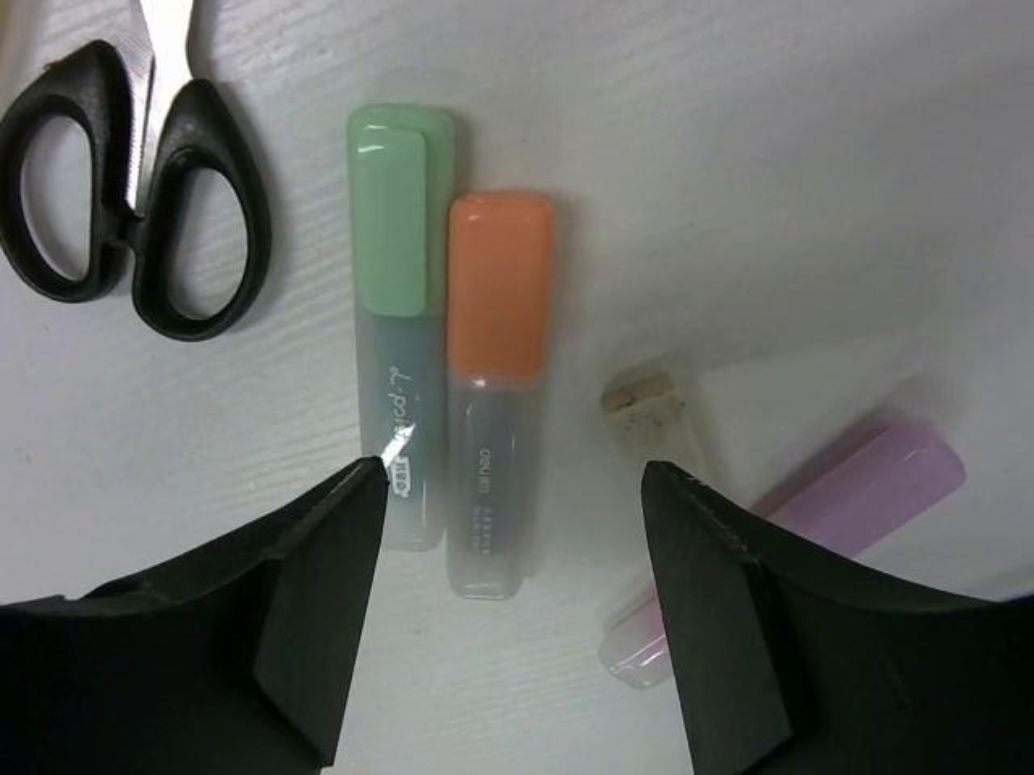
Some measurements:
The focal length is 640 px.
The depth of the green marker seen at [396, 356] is 15.5 centimeters.
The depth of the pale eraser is 16.0 centimeters.
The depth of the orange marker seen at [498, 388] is 15.6 centimeters.
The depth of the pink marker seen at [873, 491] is 16.5 centimeters.
